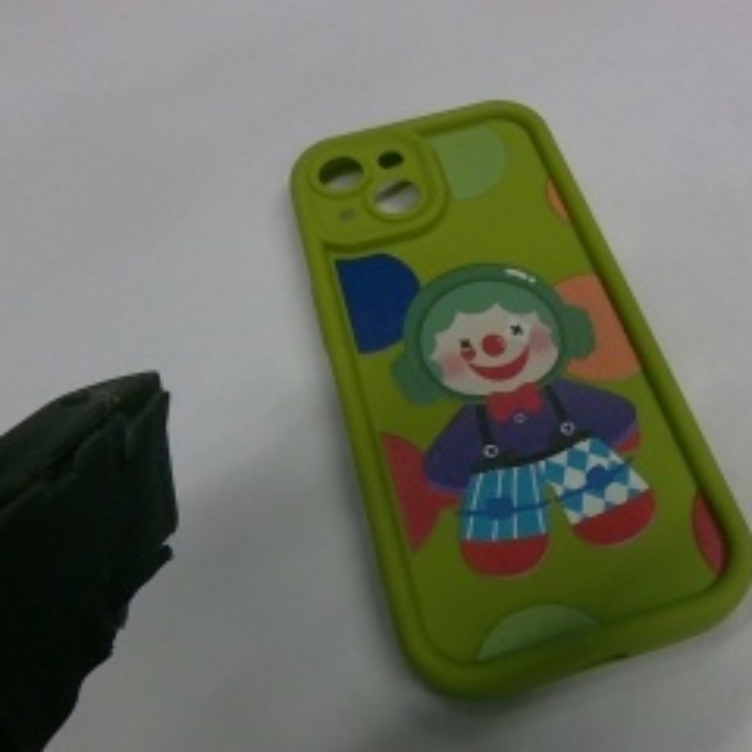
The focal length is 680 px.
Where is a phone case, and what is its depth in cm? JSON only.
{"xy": [562, 537], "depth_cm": 14.2}
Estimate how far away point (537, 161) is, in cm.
19.1
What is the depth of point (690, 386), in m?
0.168
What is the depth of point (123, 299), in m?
0.189
